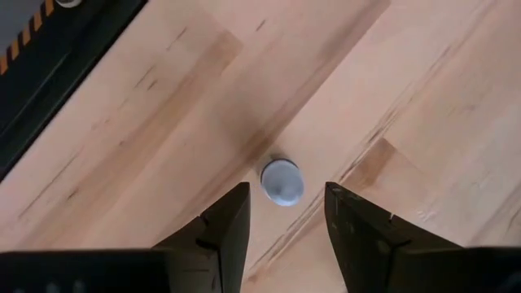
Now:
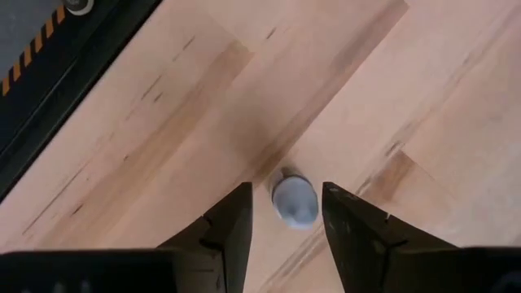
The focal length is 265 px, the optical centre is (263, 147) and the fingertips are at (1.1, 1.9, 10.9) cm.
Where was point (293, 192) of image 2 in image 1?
[280, 174]
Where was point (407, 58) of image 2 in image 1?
[389, 50]
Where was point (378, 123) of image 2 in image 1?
[362, 111]
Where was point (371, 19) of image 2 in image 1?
[355, 13]
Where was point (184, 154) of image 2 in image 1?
[177, 140]
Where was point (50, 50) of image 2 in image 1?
[40, 43]
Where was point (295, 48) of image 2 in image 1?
[284, 40]
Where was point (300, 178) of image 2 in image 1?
[287, 161]
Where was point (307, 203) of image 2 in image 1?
[293, 184]
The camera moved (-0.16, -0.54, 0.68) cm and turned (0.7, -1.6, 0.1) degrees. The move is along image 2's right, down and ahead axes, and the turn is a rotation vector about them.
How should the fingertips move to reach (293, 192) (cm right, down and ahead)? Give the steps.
Same point in image 1: (280, 174)
Lens distortion: small
Without the rotation = (280, 174) rotated by (-0.7, 1.6, -0.1) degrees = (288, 177)
Parallax in y = 177 - 192 = -15 px
Pixels from centre = 177 - 147 = 30 px
Depth = (focal length · move down - pixels from centre · move ahead) / parallax = (265 · (-0.54) - 30 · 0.68) / (-15) = (-143.1 - 20.4) / (-15) = -163.5 / (-15) = 10.9 cm
Right of the camera = (x - centre x) · depth / focal length = (293 - 263) · 10.9 / 265 = 1.2 cm
Down from the camera = (y - centre y) · depth / focal length = (192 - 147) · 10.9 / 265 = 1.9 cm
Offset = (right, down, depth) - fingertips = (1.2, 1.9, 10.9) - (1.1, 1.9, 10.9) = (0.1, 0.0, 0.0) cm
Between the fingers? yes
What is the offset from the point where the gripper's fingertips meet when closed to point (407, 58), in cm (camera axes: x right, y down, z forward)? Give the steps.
Same point in image 1: (389, 50)
Lens distortion: small
Without the rotation = (389, 50) rotated by (-0.7, 1.6, -0.1) degrees = (397, 52)
Parallax in x = 397 - 407 = -10 px
Pixels from centre = 397 - 263 = 134 px
Depth = (focal length · move right - pixels from centre · move ahead) / parallax = (265 · (-0.16) - 134 · 0.68) / (-10) = (-42.4 - 91.12) / (-10) = -133.52 / (-10) = 13.4 cm
Right of the camera = (x - centre x) · depth / focal length = (407 - 263) · 13.4 / 265 = 7.3 cm
Down from the camera = (y - centre y) · depth / focal length = (58 - 147) · 13.4 / 265 = -4.5 cm
Offset = (right, down, depth) - fingertips = (7.3, -4.5, 13.4) - (1.1, 1.9, 10.9) = (6.2, -6.4, 2.5) cm
Between the fingers? no
